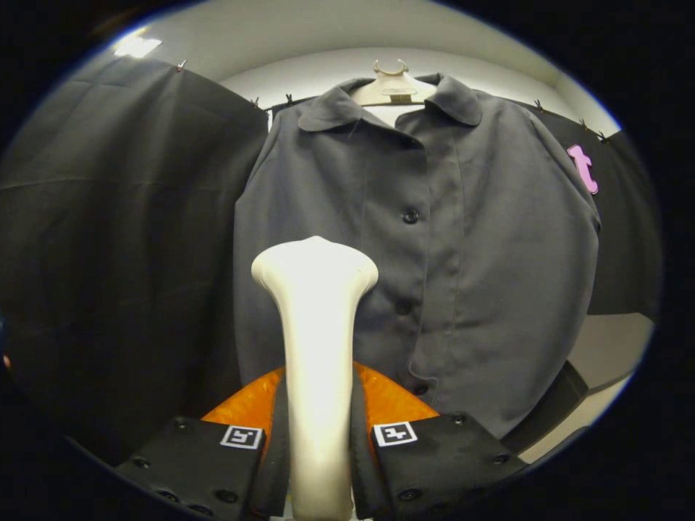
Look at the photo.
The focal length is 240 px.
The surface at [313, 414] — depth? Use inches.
3.3 in.
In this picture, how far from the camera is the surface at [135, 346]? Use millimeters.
430 mm.
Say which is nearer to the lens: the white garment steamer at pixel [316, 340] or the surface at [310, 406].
The surface at [310, 406].
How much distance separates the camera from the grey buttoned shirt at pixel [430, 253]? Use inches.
8.4 in.
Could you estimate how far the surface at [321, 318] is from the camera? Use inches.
4.9 in.
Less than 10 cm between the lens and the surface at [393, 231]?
No.
